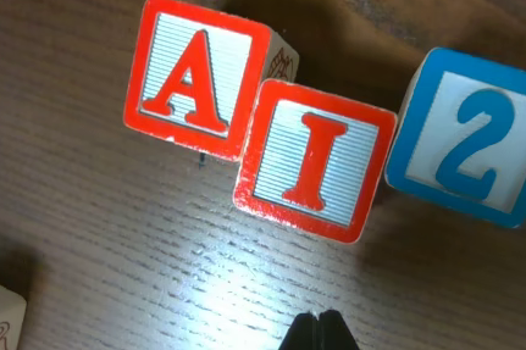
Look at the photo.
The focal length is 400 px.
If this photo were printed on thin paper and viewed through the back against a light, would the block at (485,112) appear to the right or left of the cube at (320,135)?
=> left
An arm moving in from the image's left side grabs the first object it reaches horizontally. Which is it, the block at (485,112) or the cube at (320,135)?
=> the cube
